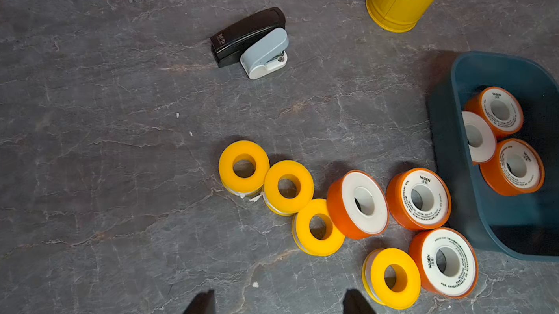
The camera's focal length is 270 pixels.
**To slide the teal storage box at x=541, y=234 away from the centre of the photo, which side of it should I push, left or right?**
Left.

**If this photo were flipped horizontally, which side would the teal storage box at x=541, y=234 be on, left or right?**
Left.

